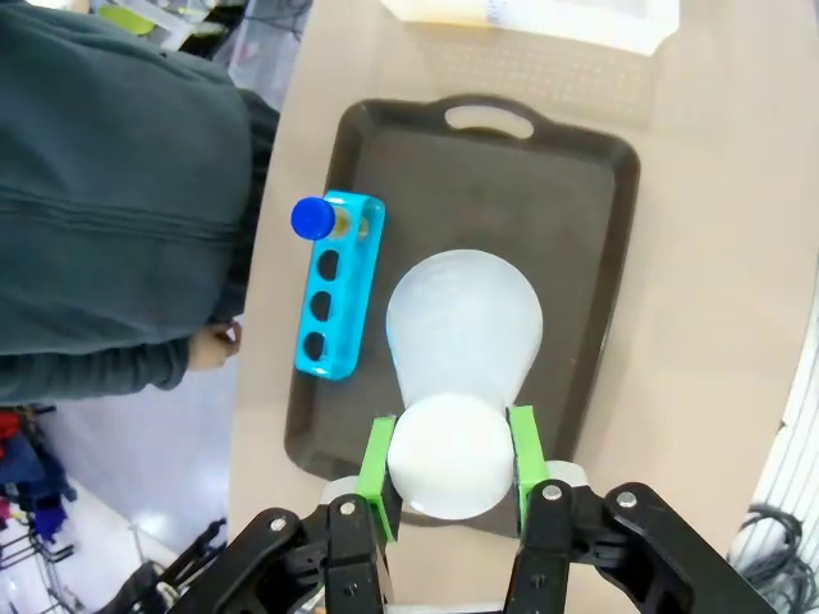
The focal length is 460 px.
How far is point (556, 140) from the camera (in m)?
0.393
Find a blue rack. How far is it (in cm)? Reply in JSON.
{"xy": [335, 299], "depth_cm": 41.2}
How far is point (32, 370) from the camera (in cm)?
38.6
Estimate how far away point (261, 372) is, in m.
0.511
